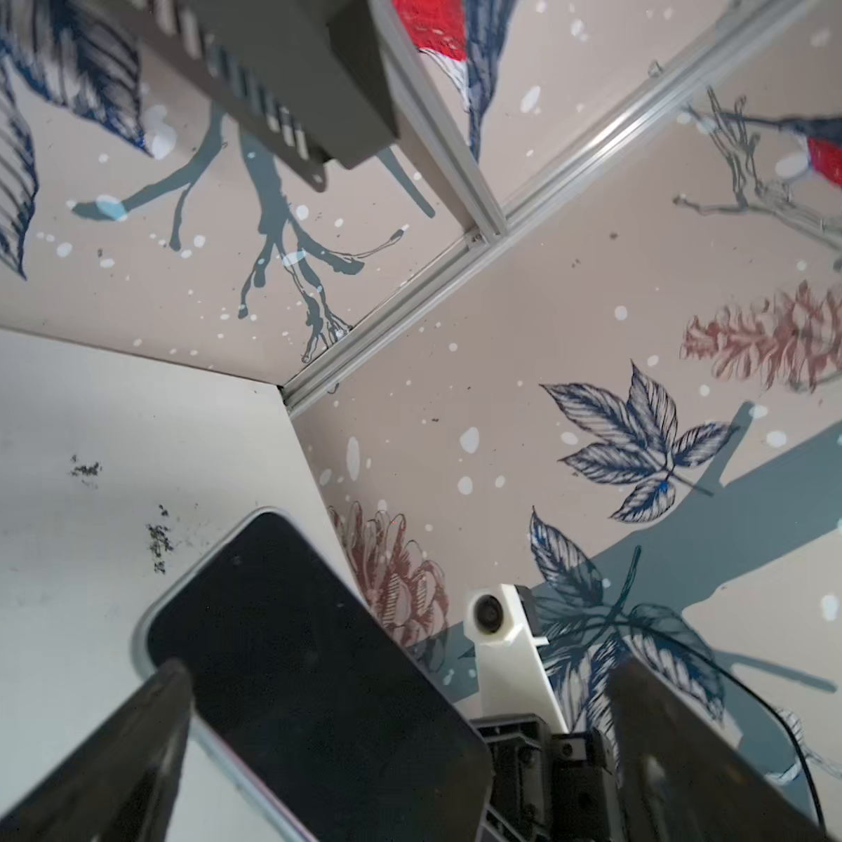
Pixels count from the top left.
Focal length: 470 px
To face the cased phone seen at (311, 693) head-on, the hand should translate 3.0cm left and 6.7cm down.
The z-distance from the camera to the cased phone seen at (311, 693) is 16.3cm.
